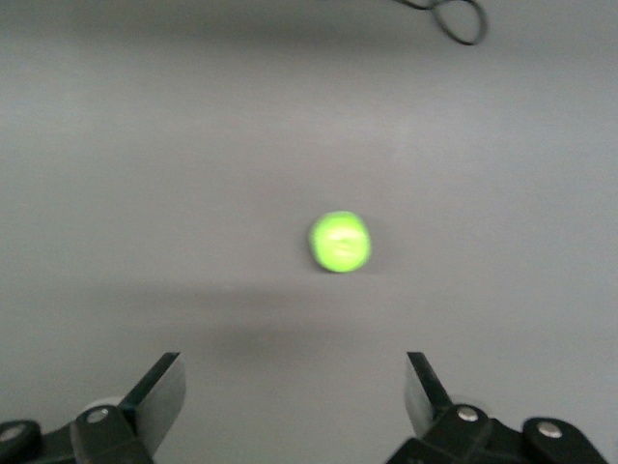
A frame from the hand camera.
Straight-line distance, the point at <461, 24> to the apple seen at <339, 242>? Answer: roughly 12.6 inches
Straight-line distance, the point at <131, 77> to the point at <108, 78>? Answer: roughly 1.2 inches
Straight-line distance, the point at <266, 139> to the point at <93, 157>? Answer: roughly 8.9 inches
